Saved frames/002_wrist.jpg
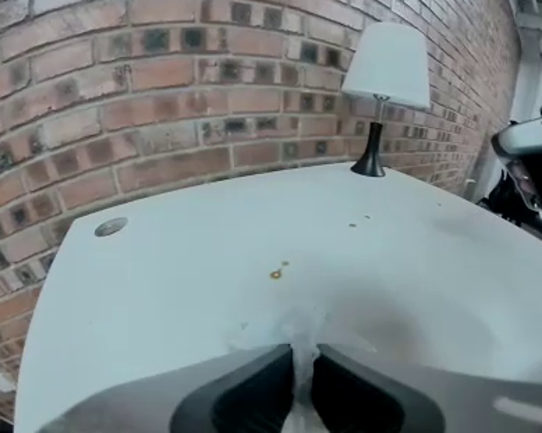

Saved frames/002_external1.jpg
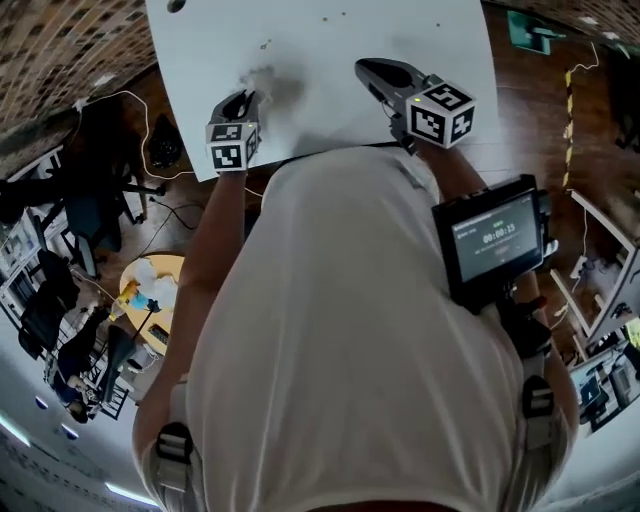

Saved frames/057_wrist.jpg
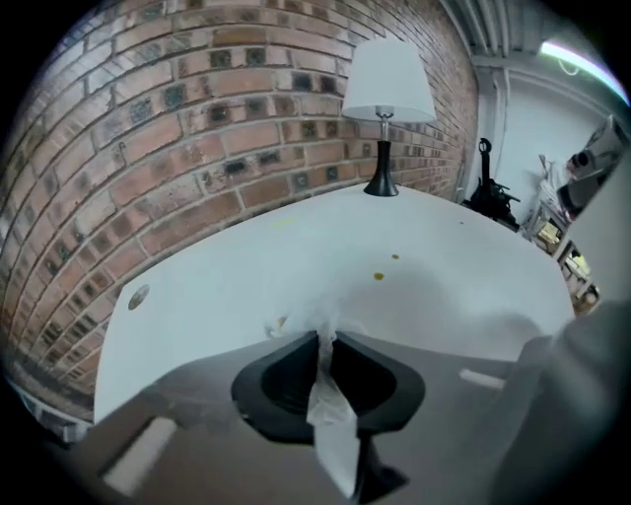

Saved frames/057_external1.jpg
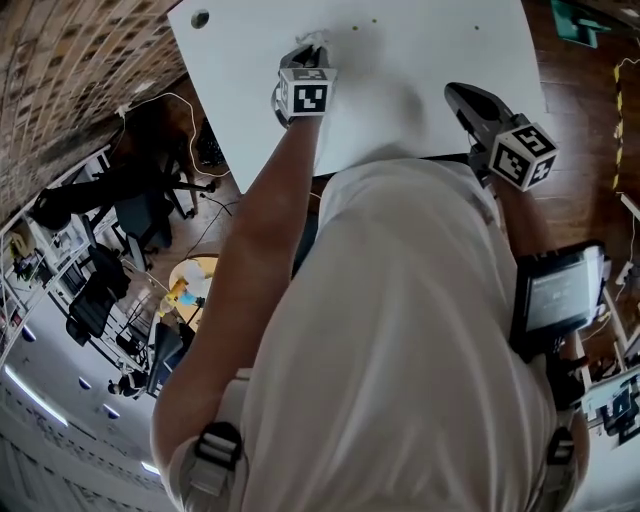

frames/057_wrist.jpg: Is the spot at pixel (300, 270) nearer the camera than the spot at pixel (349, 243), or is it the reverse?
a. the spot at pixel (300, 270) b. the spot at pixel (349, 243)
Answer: a.
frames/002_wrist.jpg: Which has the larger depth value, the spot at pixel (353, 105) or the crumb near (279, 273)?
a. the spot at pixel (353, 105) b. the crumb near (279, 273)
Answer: a.
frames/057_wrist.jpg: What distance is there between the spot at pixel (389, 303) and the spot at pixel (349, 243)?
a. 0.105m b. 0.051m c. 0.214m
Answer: a.
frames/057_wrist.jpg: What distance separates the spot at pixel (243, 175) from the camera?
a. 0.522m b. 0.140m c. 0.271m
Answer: c.
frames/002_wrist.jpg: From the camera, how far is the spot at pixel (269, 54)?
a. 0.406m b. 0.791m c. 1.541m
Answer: a.
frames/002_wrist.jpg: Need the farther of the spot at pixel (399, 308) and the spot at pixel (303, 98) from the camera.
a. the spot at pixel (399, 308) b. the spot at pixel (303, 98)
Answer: b.
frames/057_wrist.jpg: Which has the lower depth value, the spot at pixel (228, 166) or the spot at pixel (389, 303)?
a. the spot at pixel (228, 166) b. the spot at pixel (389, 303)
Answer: b.
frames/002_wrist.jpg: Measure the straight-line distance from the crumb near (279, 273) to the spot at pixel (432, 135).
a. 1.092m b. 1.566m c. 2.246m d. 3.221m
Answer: a.
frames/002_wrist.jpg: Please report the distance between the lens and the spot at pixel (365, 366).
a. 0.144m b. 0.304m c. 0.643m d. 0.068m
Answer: d.
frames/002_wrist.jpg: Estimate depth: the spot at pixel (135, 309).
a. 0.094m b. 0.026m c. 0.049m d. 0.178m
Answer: d.
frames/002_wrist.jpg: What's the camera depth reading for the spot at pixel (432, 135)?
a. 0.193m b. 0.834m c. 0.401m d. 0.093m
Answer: b.
